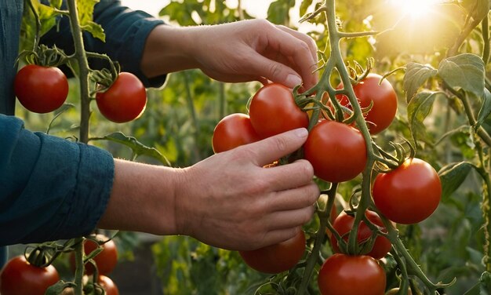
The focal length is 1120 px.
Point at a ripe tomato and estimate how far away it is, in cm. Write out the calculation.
Location: (408, 192)
Edges: (376, 205), (439, 178)
Span in the image = sqrt((439 - 376)^2 + (205 - 178)^2) = 69 px
Actual span ≈ 7.3 cm
Depth = focal length * actual span / span in the image = 1120 * 7.3 / 69 = 118.5 cm
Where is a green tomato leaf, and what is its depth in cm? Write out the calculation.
Location: (134, 146)
Edges: (91, 138), (169, 162)
Span in the image = sqrt((169 - 91)^2 + (162 - 138)^2) = 82 px
Actual span ≈ 10.6 cm
Depth = focal length * actual span / span in the image = 1120 * 10.6 / 82 = 144.8 cm
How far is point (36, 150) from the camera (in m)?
1.16
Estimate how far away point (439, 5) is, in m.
1.27
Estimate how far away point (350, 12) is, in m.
1.75
